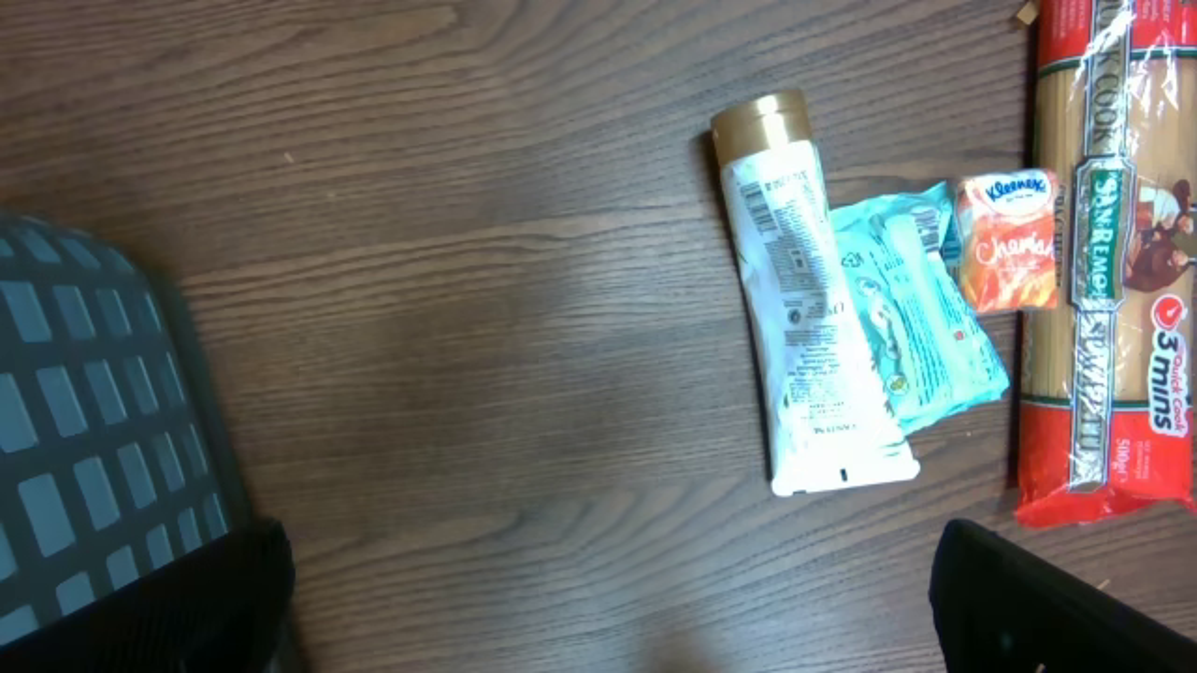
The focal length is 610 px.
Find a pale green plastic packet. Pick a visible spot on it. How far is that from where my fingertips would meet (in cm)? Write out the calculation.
Where the fingertips would meet: at (594, 553), depth ≈ 9.5 cm
Pale green plastic packet: at (937, 357), depth ≈ 31.6 cm
Forward = object depth - fingertip depth = 31.6 - 9.5 = 22.1 cm
Right of the fingertips ≈ 17.8 cm
Down from the fingertips ≈ -2.3 cm
Distance = √(forward² + right² + down²) = √(22.1² + 17.8² + (-2.3)²) = 28.5 cm
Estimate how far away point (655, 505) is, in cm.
35.3
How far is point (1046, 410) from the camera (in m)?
0.329
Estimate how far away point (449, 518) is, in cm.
35.1
